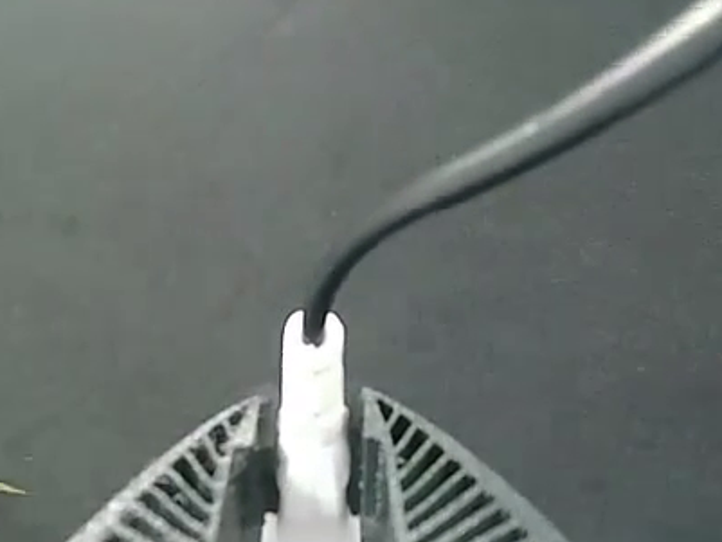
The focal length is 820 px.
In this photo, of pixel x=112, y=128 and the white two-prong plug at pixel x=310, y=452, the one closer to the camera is the white two-prong plug at pixel x=310, y=452.
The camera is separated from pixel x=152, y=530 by 0.097 metres.
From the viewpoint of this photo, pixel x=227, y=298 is 0.300 metres away.
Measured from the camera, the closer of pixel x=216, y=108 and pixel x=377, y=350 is pixel x=377, y=350.
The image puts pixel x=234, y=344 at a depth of 0.285 metres.
